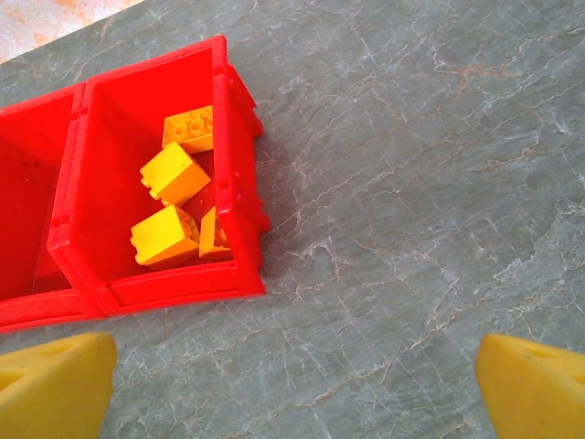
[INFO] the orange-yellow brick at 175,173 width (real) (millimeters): 43
